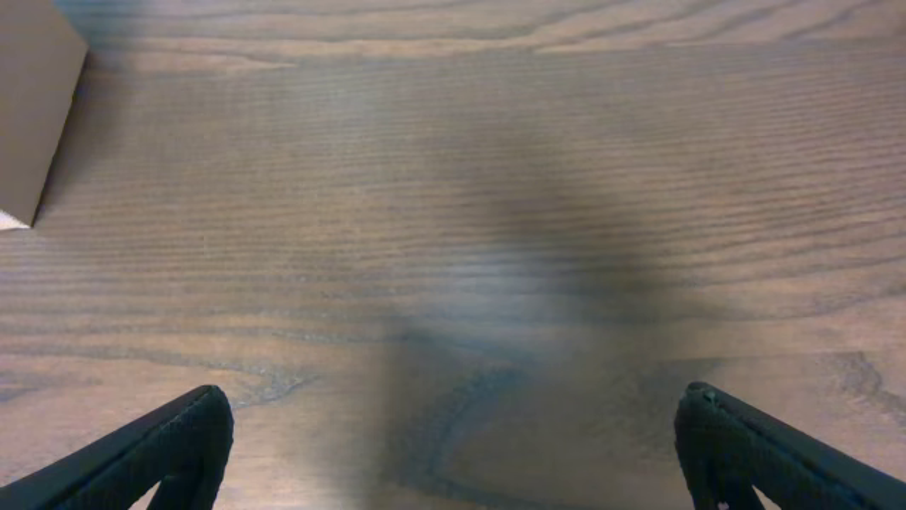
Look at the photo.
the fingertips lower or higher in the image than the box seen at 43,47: lower
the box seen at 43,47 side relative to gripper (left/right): left
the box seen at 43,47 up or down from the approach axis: up
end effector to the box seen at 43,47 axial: 0.191m
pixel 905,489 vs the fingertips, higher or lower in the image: lower
